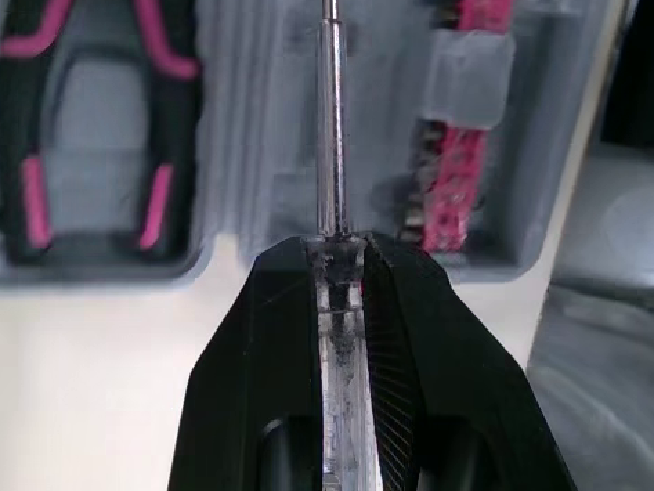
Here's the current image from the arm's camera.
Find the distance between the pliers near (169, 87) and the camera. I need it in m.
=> 0.151 metres
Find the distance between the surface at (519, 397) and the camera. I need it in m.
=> 0.062 metres
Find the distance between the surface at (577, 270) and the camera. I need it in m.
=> 0.373 metres
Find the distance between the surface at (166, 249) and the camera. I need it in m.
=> 0.168 metres
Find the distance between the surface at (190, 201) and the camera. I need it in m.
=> 0.166 metres
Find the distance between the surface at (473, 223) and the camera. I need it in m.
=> 0.214 metres
